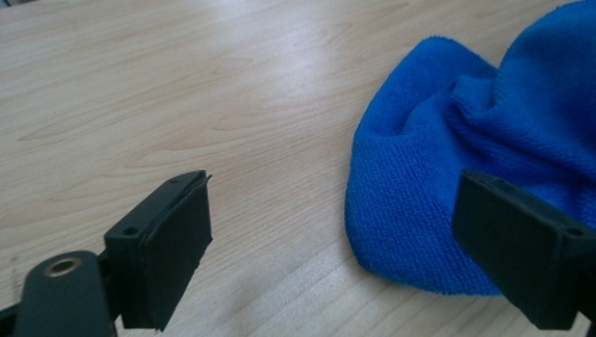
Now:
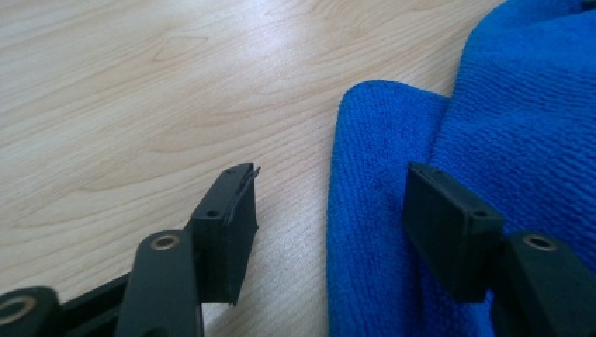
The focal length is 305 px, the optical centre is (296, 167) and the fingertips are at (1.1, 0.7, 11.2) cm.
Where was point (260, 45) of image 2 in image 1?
[288, 65]
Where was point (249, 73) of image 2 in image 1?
[278, 84]
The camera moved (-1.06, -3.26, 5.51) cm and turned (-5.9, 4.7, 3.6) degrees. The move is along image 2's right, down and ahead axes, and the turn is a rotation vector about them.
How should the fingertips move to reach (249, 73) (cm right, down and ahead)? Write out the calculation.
Match in image 1: (278, 84)
Lens distortion: small
With the camera's turn undone = (278, 84) rotated by (5.9, -4.7, -3.6) degrees = (245, 50)
Parallax in y = 50 − 73 = -23 px
Pixels from centre = 50 − 167 = -117 px
Depth = (focal length × move down − pixels from centre × move ahead) ÷ parallax = (305 × (-3.26) − (-117) × 5.51) ÷ (-23) = (-994.3 − (-644.67)) ÷ (-23) = -349.63 ÷ (-23) = 15.2 cm
Right of the camera = (x − centre x) × depth ÷ focal length = (249 − 296) × 15.2 ÷ 305 = -2.3 cm
Down from the camera = (y − centre y) × depth ÷ focal length = (73 − 167) × 15.2 ÷ 305 = -4.7 cm
Offset = (right, down, depth) − fingertips = (-2.3, -4.7, 15.2) − (1.1, 0.7, 11.2) = (-3.4, -5.4, 4.0) cm
Between the fingers? no
